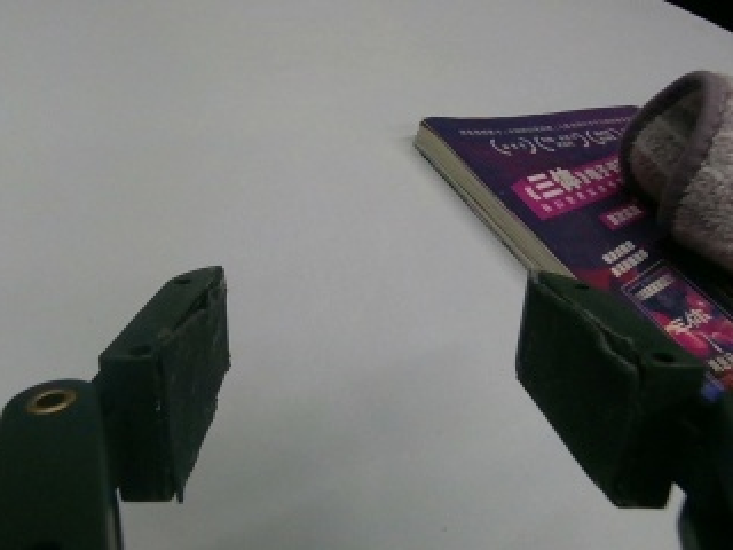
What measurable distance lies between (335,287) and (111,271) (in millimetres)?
83

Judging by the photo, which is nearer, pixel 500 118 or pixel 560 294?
pixel 560 294

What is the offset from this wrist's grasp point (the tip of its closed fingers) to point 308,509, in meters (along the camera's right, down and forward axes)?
(-0.016, 0.057, 0.021)

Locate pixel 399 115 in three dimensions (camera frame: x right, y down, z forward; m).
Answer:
(0.019, -0.093, 0.294)

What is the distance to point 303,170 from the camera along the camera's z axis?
23.9 cm

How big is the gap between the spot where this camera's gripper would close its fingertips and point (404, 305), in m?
0.08

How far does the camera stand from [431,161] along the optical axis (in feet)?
0.86

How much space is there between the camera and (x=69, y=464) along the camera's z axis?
0.173ft

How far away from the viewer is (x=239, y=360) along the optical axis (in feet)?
0.53

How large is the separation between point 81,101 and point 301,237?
14.0 cm

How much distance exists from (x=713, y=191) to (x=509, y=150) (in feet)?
0.30

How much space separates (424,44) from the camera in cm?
38.0

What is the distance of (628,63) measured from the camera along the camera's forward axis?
0.44 meters

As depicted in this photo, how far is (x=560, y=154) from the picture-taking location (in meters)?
0.28

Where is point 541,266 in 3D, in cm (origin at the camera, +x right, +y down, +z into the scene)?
(7.4, -0.3, 21.9)

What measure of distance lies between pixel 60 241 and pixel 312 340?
0.10 metres

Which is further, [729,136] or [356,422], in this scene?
[729,136]

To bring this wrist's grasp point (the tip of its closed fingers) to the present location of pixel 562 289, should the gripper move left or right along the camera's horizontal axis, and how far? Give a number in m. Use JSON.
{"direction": "right", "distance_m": 0.035}

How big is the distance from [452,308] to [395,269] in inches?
1.09

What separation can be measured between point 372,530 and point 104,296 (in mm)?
115

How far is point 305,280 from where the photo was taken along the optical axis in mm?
191

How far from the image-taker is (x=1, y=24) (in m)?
0.27

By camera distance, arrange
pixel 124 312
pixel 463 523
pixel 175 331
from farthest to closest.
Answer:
pixel 124 312, pixel 463 523, pixel 175 331

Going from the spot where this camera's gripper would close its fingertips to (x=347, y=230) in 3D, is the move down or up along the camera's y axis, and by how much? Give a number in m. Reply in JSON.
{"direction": "up", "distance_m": 0.027}

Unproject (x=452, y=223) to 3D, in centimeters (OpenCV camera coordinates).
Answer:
(3.9, -2.4, 23.4)

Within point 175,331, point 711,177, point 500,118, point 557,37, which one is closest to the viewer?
point 175,331

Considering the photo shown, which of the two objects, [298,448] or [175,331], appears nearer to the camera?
[175,331]
